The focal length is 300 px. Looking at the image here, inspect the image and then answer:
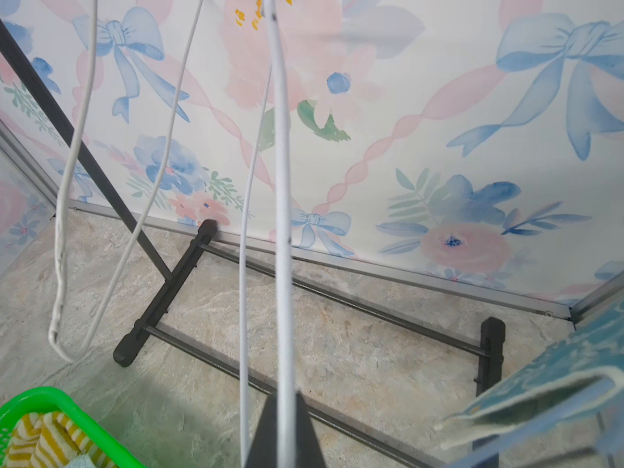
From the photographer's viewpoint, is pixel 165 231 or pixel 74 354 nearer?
pixel 74 354

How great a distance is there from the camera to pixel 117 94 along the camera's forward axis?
49.0 cm

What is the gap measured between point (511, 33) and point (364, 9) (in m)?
0.153

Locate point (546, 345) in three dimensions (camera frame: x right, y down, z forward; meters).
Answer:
(0.398, 0.178, 0.539)

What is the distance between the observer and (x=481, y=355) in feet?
1.671

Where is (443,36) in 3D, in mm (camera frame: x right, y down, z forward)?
(141, -201, 343)

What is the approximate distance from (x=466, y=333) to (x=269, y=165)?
444 mm

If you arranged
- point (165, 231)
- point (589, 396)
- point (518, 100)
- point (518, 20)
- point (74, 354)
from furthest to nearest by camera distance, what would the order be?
point (165, 231)
point (74, 354)
point (518, 100)
point (518, 20)
point (589, 396)

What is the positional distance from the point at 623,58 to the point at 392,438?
0.500 metres

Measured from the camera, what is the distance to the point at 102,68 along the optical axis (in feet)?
1.508

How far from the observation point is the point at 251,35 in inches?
15.08

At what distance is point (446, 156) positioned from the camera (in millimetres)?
443

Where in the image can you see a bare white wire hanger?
[282,203]

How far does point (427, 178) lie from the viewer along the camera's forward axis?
0.476 m

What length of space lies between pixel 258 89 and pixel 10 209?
2.266 feet

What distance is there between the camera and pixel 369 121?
1.412 ft

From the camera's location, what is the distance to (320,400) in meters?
0.478

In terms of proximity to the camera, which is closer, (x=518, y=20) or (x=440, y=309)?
(x=518, y=20)
